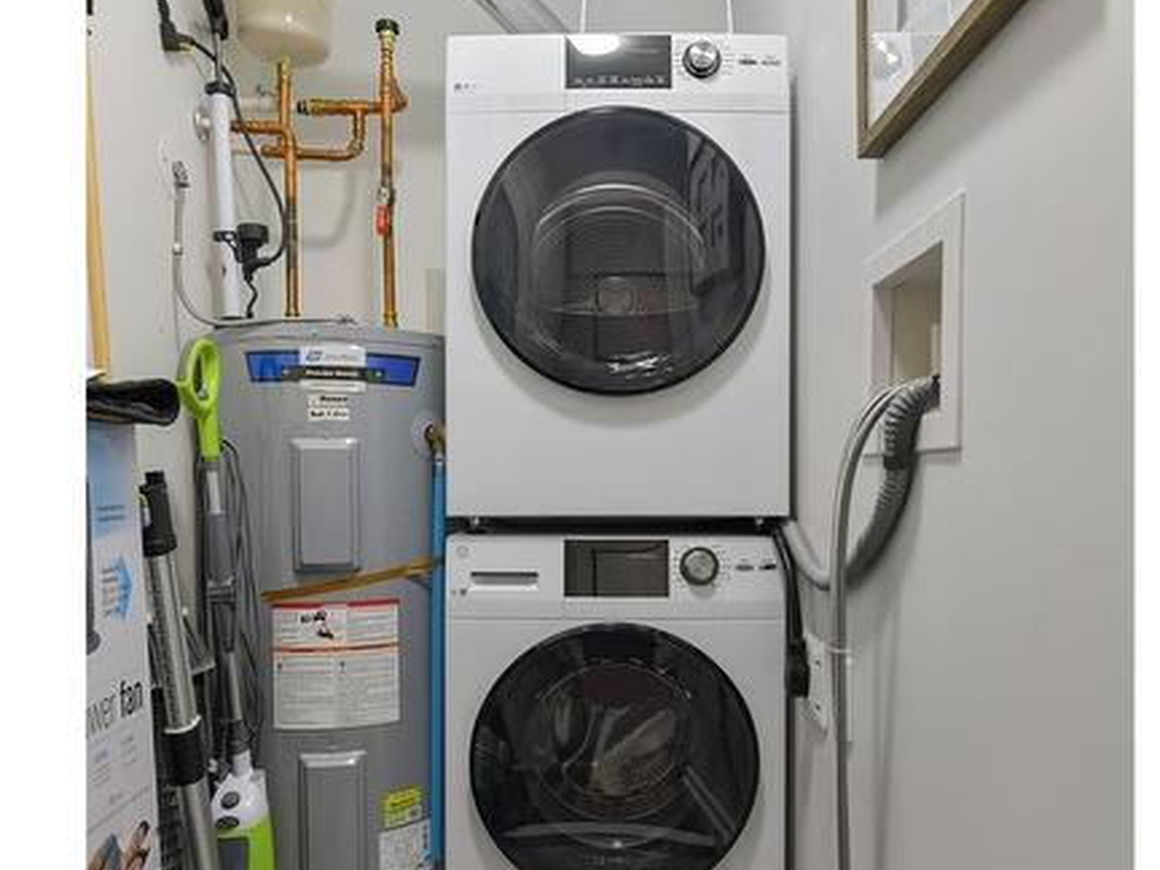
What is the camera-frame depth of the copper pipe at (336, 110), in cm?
182.3
